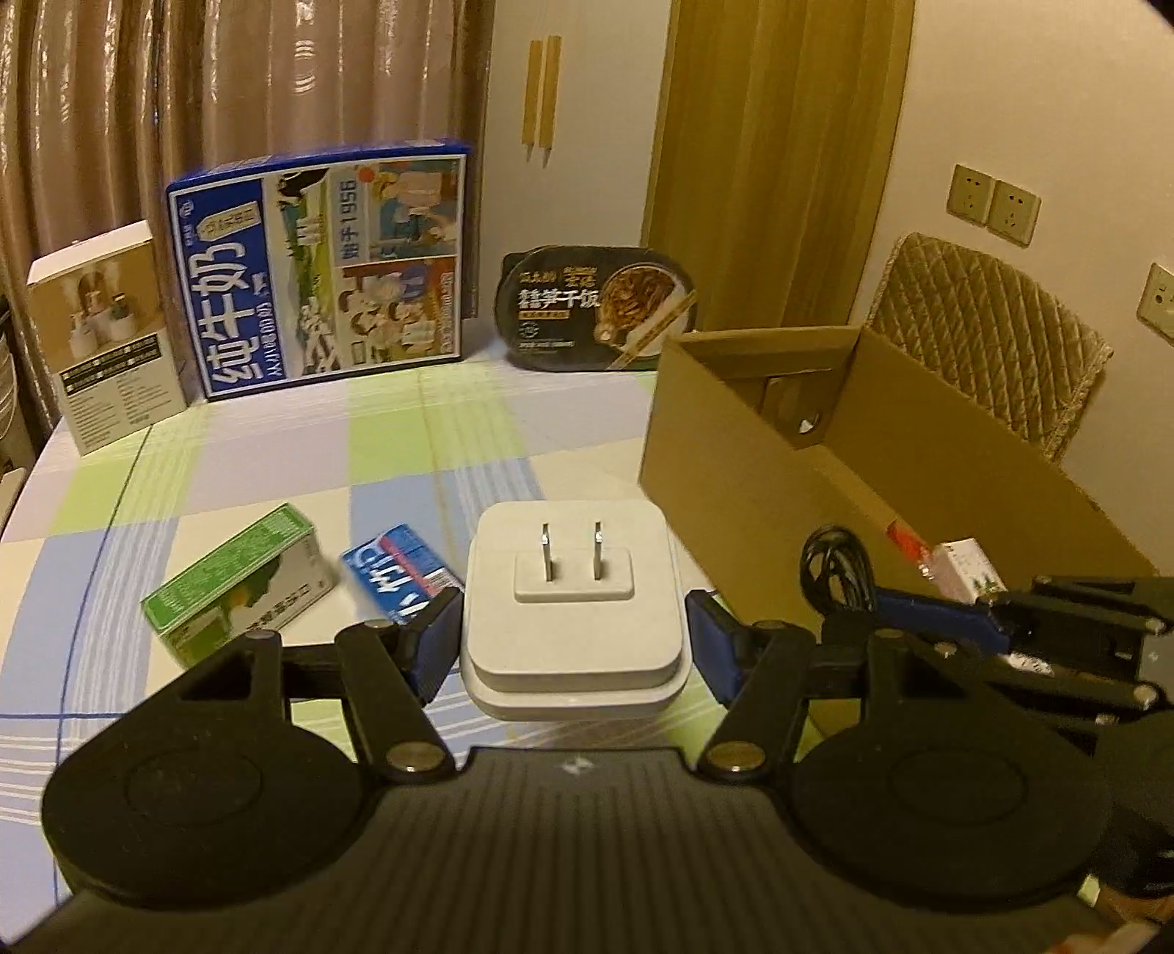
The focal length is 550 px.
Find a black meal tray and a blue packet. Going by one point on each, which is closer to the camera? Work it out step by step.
Black meal tray: at (595, 309), depth ≈ 54.1 cm
Blue packet: at (400, 577), depth ≈ 29.6 cm
Comparison: 29.6 < 54.1
Closer: blue packet
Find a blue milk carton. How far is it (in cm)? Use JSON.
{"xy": [323, 268], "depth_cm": 43.9}
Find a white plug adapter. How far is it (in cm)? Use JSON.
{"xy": [573, 595], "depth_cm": 13.4}
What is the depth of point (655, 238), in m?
0.69
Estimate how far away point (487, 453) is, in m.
0.45
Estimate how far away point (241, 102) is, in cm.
89.6
